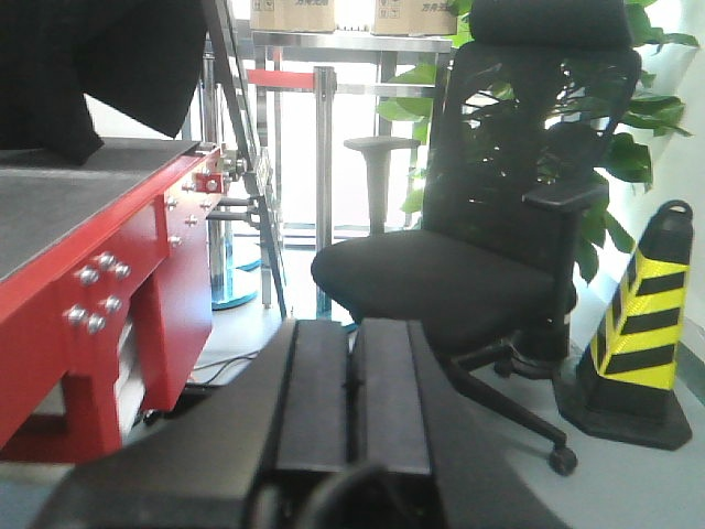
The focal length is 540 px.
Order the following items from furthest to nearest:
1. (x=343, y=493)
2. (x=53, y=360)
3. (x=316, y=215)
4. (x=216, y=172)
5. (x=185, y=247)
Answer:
1. (x=316, y=215)
2. (x=216, y=172)
3. (x=185, y=247)
4. (x=53, y=360)
5. (x=343, y=493)

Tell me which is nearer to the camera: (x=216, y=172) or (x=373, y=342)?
(x=373, y=342)

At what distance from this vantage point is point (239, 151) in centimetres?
102.8

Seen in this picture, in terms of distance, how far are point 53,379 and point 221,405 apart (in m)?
0.438

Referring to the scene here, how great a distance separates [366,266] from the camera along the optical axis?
49.14 inches

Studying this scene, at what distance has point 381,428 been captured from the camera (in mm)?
81

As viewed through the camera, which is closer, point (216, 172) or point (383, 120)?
point (216, 172)

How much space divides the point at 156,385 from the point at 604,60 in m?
1.118

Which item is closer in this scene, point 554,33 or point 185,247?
point 185,247

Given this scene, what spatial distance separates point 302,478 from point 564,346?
1.740 m

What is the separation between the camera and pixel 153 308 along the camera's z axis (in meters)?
0.721

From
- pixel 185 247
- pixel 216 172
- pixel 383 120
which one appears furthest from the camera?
pixel 383 120

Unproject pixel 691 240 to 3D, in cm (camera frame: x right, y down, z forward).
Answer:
(80.6, 0.6, 125.7)

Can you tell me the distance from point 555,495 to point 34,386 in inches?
44.92

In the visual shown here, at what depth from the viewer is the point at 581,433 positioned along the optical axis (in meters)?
1.387

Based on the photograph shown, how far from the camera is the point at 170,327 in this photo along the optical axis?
0.766 meters

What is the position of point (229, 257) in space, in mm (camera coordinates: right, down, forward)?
(-424, 71, 2042)

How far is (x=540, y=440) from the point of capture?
4.461 ft

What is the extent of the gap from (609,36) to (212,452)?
4.380 ft

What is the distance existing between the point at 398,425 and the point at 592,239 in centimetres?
168.2

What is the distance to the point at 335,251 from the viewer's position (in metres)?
1.315

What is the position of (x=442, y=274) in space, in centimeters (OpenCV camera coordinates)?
(22.5, 8.2, 120.9)

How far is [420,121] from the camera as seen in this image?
185.9 centimetres
